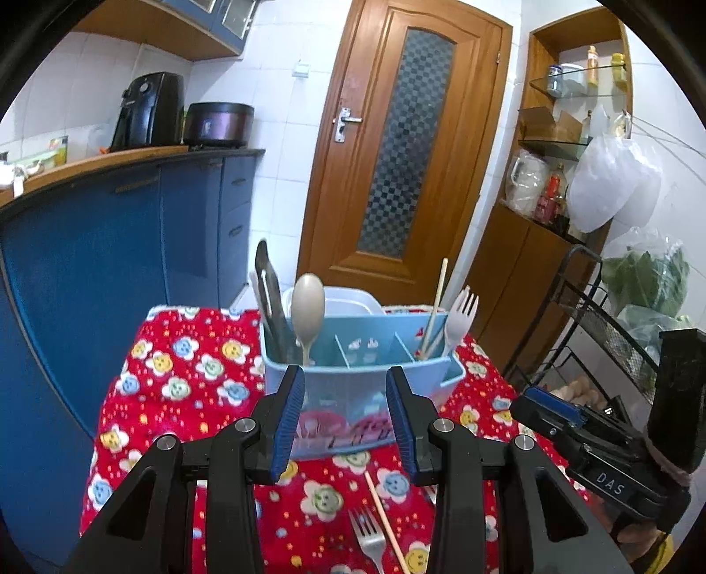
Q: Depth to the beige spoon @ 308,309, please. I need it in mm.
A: Approximately 212 millimetres.
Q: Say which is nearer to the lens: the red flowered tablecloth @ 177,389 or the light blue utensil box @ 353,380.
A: That would be the light blue utensil box.
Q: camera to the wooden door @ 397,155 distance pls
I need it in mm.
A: It's 1175 millimetres away.
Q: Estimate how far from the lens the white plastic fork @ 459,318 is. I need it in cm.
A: The white plastic fork @ 459,318 sits about 25.9 centimetres away.
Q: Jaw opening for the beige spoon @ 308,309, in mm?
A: Probably around 26 millimetres.
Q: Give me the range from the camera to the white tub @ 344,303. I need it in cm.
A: Roughly 38.7 centimetres.
